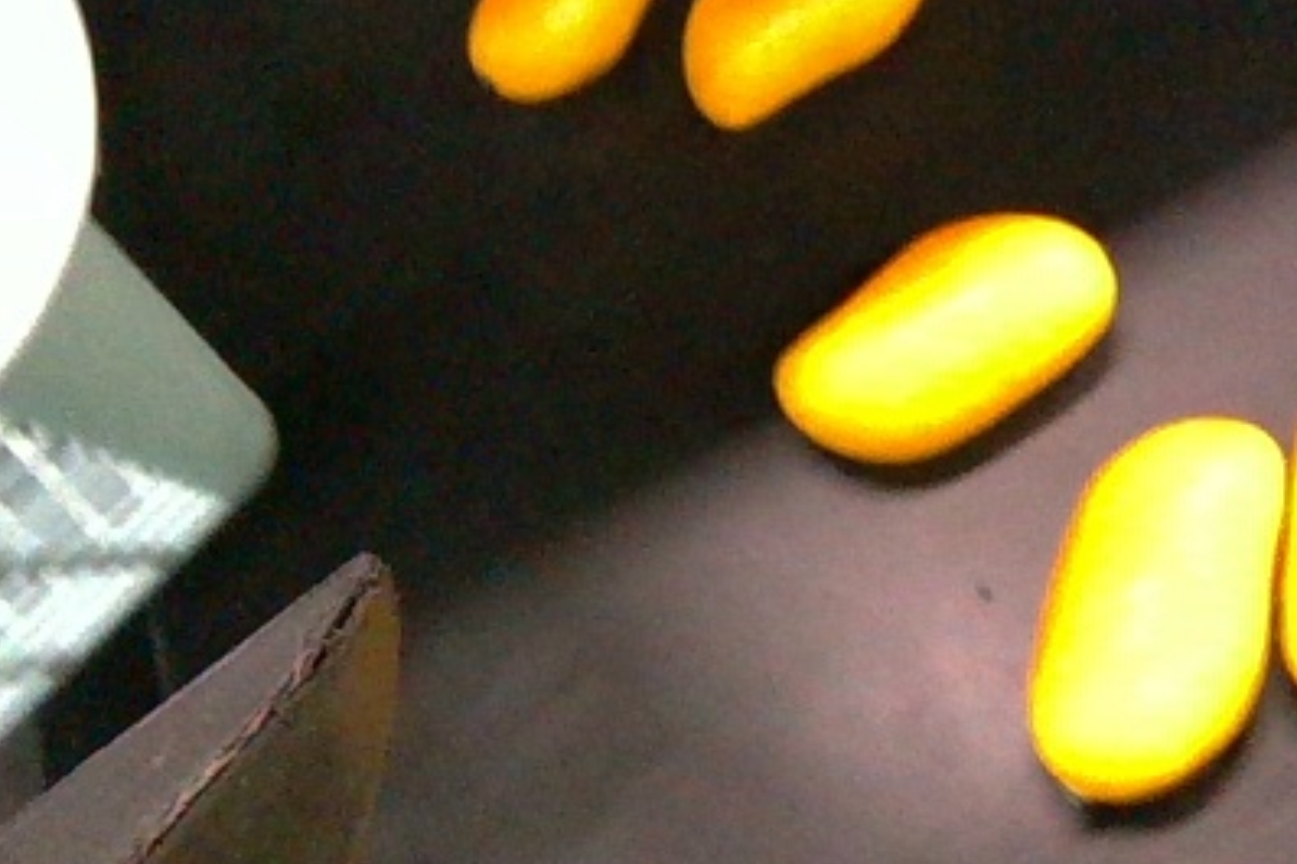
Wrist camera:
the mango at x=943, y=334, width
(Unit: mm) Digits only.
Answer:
63
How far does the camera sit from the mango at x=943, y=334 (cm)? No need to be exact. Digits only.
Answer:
39
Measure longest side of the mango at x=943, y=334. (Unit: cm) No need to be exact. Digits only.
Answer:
11
